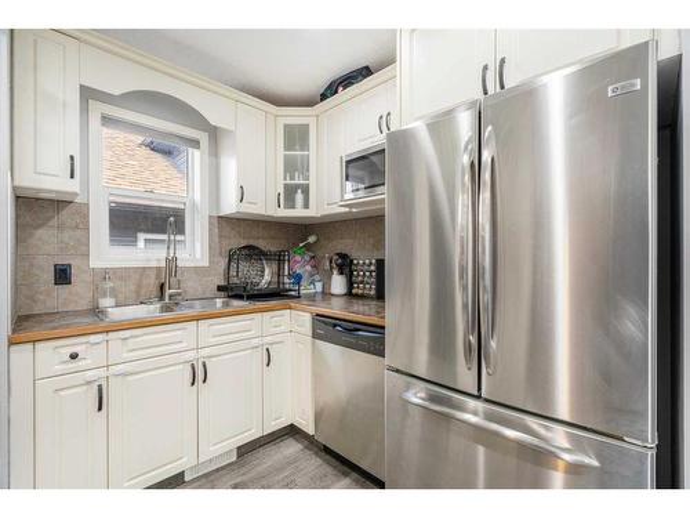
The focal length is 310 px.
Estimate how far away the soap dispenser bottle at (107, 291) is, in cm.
185.8
